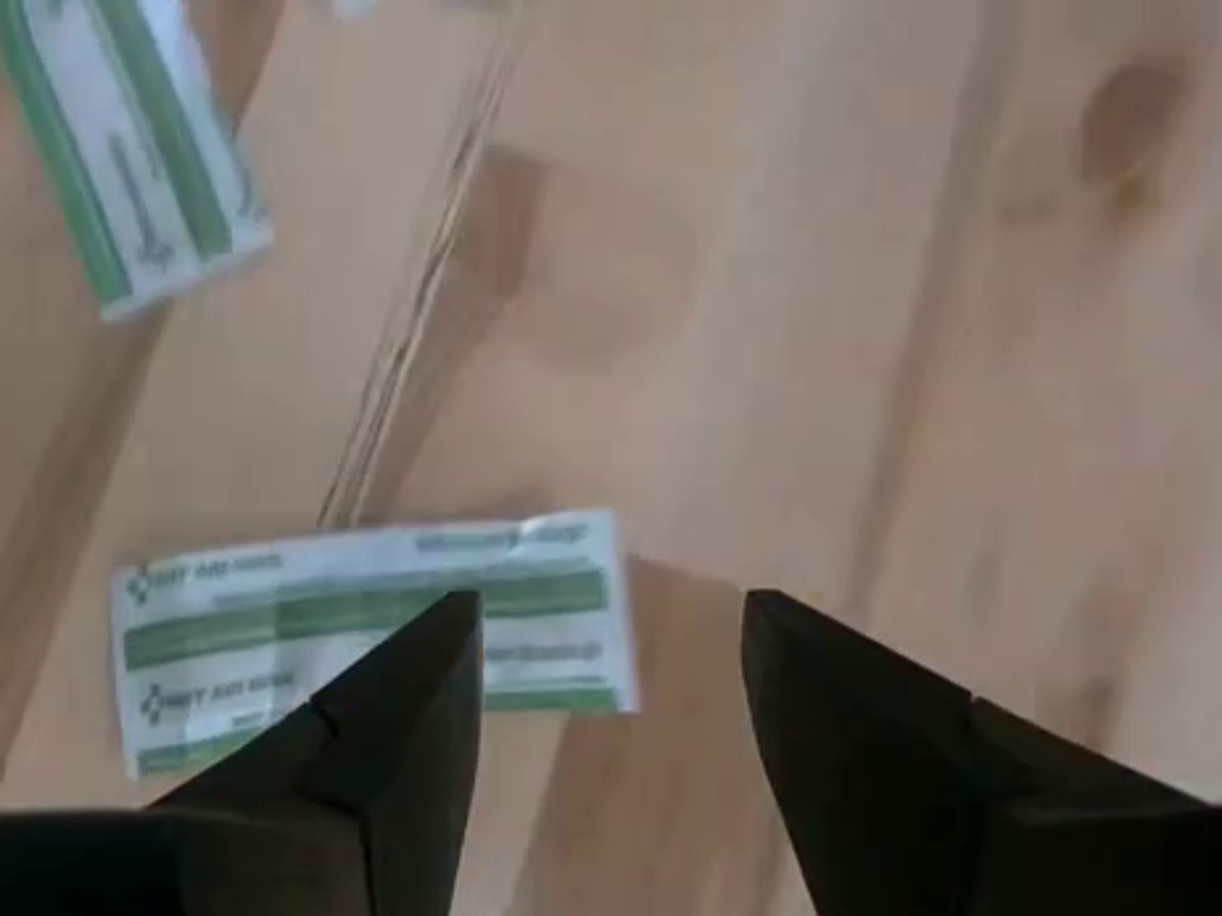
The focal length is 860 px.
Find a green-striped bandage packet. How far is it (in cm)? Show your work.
Location: (101, 56)
Opposite edges: (45, 163), (209, 97)
Size in pixels = sqrt((209 - 45)^2 + (163 - 97)^2) = 177 px
Actual size ≈ 3.1 cm
Depth = focal length * actual size / size in pixels = 860 * 3.1 / 177 = 15.1 cm
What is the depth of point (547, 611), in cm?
14.1
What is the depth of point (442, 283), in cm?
14.9
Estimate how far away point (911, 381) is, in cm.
14.8
